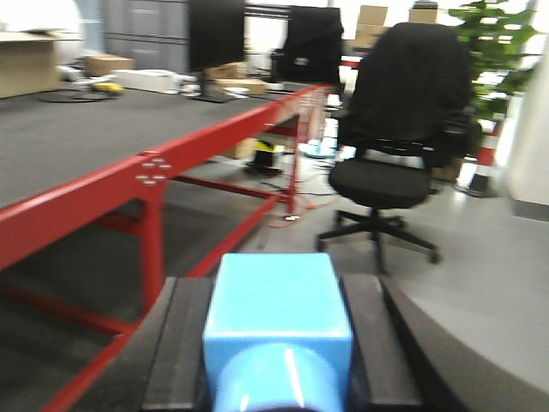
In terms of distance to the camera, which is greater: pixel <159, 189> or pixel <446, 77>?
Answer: Pixel <446, 77>, I'd say.
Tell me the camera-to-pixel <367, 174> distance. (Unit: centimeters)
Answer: Pixel <367, 174> sits about 204 centimeters away.
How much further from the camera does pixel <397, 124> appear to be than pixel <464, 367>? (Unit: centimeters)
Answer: My estimate is 207 centimeters.
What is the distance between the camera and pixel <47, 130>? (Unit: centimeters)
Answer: Maybe 130 centimeters.
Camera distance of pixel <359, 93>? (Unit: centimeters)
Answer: About 219 centimeters.
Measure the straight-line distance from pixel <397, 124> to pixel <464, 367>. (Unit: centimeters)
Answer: About 218 centimeters apart.
